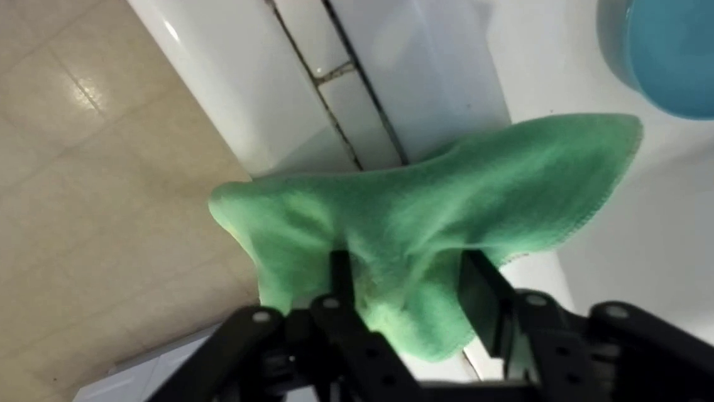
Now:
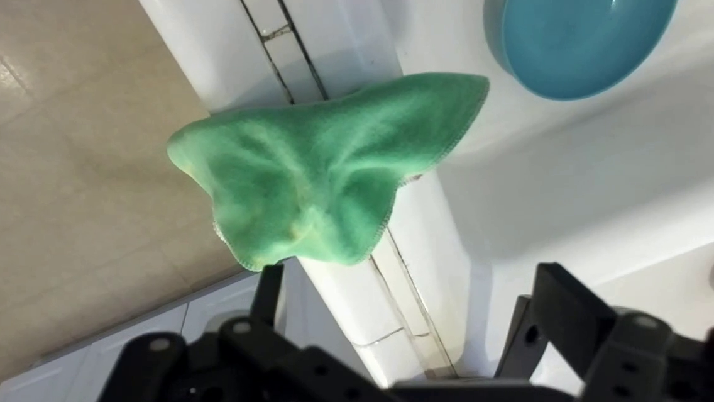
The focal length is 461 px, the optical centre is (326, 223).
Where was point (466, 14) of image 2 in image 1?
[574, 17]
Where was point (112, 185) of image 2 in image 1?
[178, 201]
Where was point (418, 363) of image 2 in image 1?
out of view
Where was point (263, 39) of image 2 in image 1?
[316, 81]
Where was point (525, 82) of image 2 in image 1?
[653, 98]
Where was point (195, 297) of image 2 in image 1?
hidden
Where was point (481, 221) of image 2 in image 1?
[595, 277]
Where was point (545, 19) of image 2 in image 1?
[682, 17]
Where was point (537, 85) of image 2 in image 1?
[670, 101]
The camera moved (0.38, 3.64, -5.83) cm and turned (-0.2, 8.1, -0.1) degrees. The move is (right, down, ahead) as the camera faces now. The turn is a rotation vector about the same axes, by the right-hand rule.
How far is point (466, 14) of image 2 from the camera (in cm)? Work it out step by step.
In image 1: (574, 17)
Lens distortion: small
Without the rotation = (574, 17) rotated by (0.2, -8.1, 0.1) degrees = (496, 28)
Parallax in x = 496 - 466 = 30 px
Pixels from centre = 496 - 326 = 170 px
Depth = (focal length * move right - pixels from centre * move ahead) / parallax = (461 * 0.38 - 170 * (-5.83)) / 30 = (175.18 - (-991.1)) / 30 = 1166.28 / 30 = 38.9 cm
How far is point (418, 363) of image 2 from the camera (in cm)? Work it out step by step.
In image 1: out of view, so can't triangulate
Estimated depth ≈ 34.0 cm
